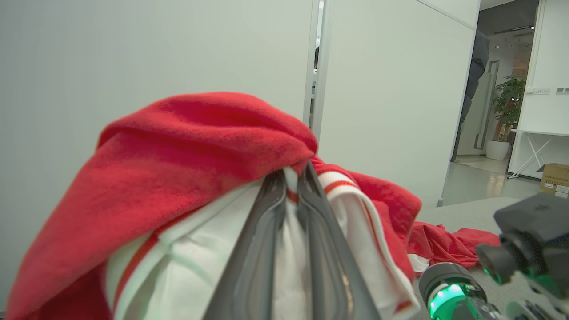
Camera distance of the surface at column 82, row 26? Roughly is fine.
50 centimetres
I want to know how far the surface at column 359, row 48 is from the camera. Roughly is fine.
86 centimetres
Can you tell how far the surface at column 469, row 130 is from the camera? Roughly is fine.
378 centimetres
What's the range from the camera to the surface at column 67, row 174? Roughly is fine.
55 centimetres
In this picture, how far from the camera is the surface at column 114, row 238? Roughly is fine.
6 centimetres
Depth to the surface at column 256, row 31, please. Roughly is fine.
69 centimetres
Estimate how far from the lens the surface at column 77, row 56 is. Roughly is fine.
51 centimetres
